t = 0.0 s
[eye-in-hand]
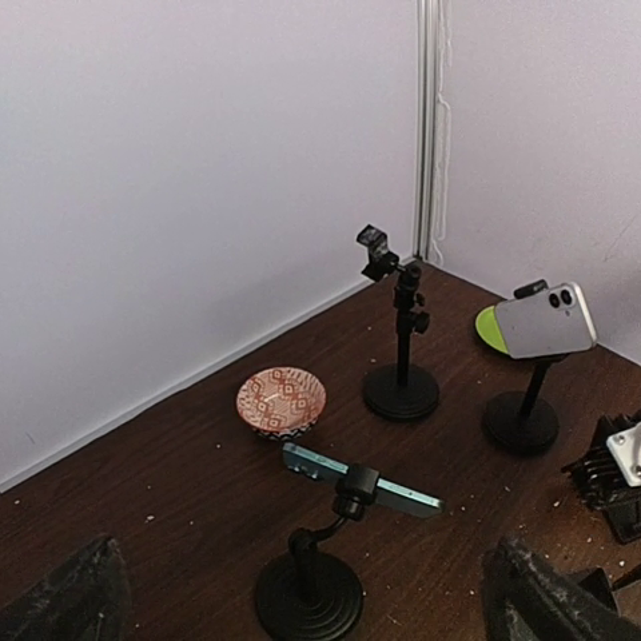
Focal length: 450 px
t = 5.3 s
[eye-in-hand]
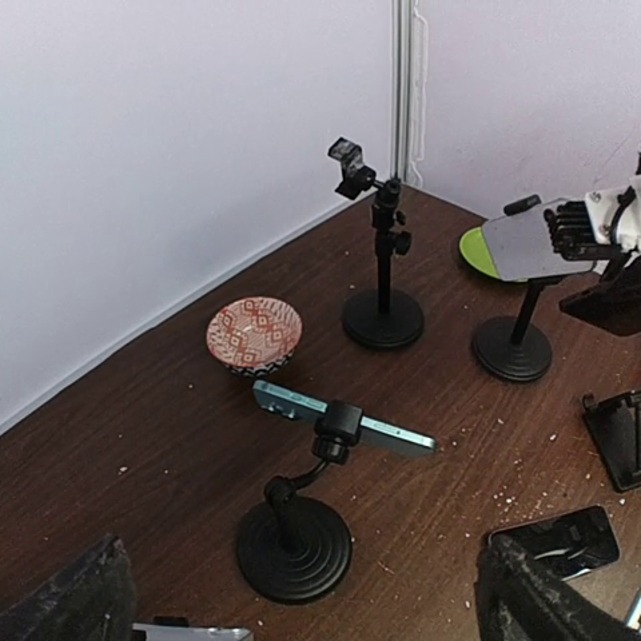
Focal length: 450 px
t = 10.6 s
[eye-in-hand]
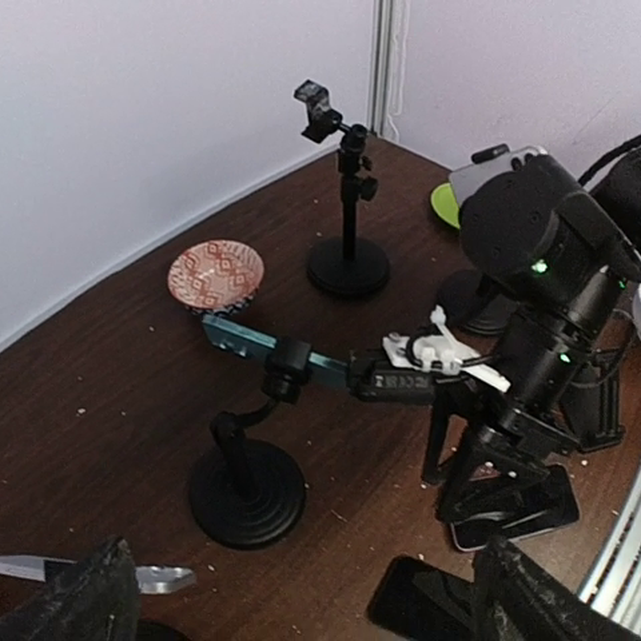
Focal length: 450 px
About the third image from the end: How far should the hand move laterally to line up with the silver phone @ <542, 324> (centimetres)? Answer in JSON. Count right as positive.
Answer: {"right_cm": 25.3}
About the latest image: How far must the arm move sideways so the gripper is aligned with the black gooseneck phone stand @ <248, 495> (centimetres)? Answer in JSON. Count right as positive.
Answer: {"right_cm": -5.0}
